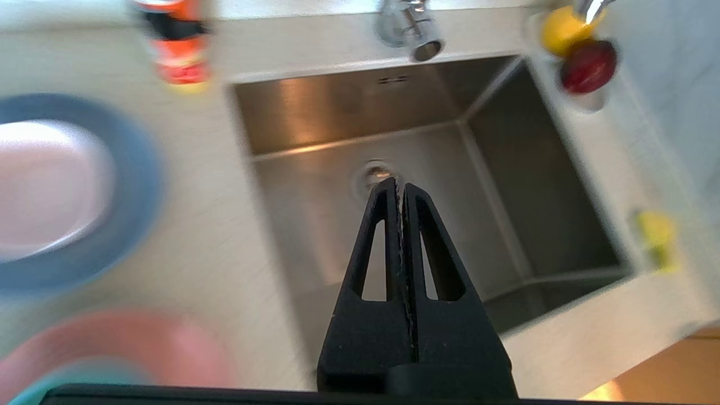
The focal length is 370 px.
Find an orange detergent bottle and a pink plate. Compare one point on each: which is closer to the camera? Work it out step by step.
Orange detergent bottle: at (183, 62), depth: about 36.5 cm
Pink plate: at (156, 341), depth: about 31.7 cm
Depths: 31.7 < 36.5
Closer: pink plate
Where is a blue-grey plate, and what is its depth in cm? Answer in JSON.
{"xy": [51, 271], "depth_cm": 30.9}
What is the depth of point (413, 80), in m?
0.603
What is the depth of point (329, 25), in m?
0.527
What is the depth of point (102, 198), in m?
0.325
